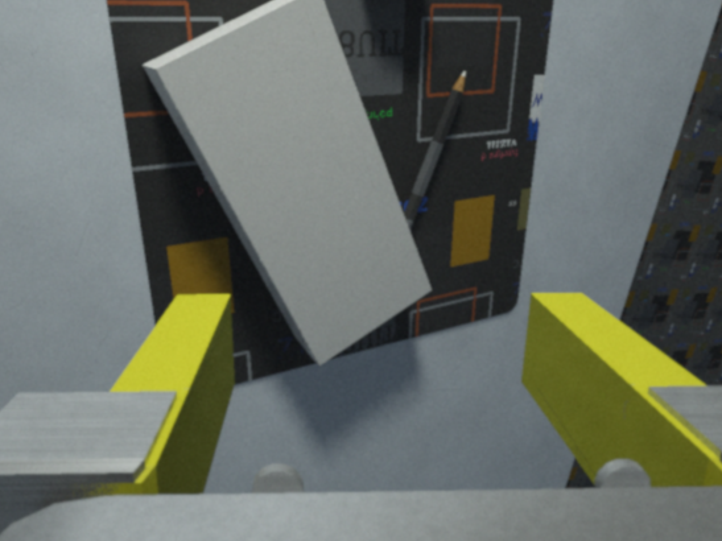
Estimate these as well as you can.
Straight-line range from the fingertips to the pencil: 34.7 cm.
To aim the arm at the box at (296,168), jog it 2.7 cm to the left and 0.5 cm up.
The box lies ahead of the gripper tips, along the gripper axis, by 25.0 cm.
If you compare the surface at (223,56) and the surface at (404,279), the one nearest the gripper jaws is the surface at (223,56).
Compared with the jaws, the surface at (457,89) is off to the right.
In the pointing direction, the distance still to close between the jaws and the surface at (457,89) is 34.2 cm.
